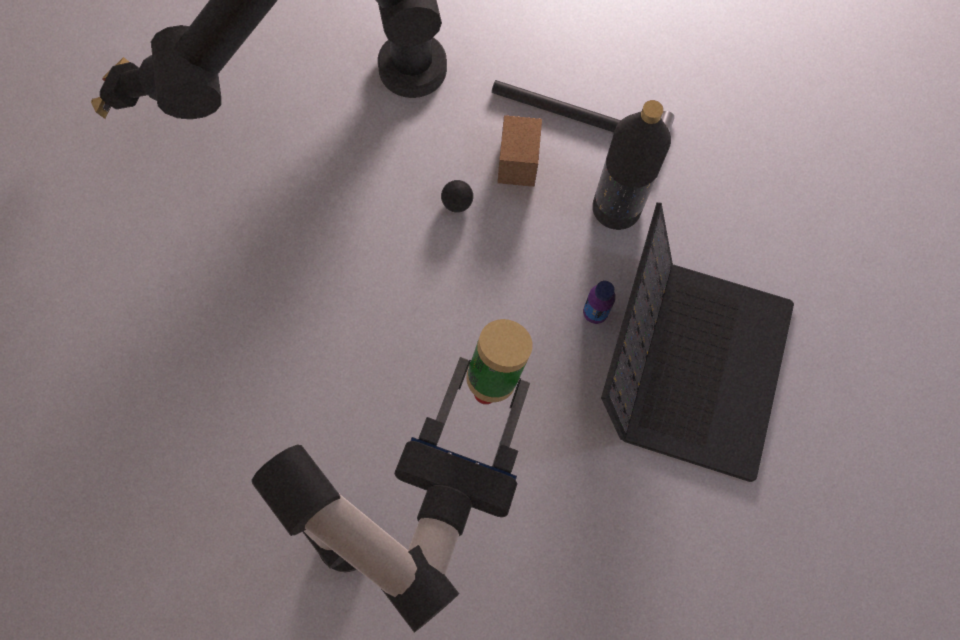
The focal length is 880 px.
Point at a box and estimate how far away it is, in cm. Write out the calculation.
Location: (519, 151)
Edge pixels: (516, 184), (523, 117)
Span in pixels = √((523 - 516)² + (184 - 117)²) = 67 px
Actual span ≈ 11.5 cm
Depth = focal length · actual span / span in pixels = 880 · 11.5 / 67 = 151.0 cm
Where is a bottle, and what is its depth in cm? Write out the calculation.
Location: (498, 360)
Edge pixels: (473, 353), (522, 371)
Span in pixels = √((522 - 473)² + (371 - 353)²) = 52 px
Actual span ≈ 6.1 cm
Depth = focal length · actual span / span in pixels = 880 · 6.1 / 52 = 103.2 cm
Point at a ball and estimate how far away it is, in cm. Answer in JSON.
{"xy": [457, 196], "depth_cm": 150.0}
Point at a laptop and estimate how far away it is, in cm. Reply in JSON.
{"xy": [696, 363], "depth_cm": 145.1}
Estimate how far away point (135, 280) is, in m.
1.492
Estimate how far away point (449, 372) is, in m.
1.449
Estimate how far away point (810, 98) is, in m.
1.645
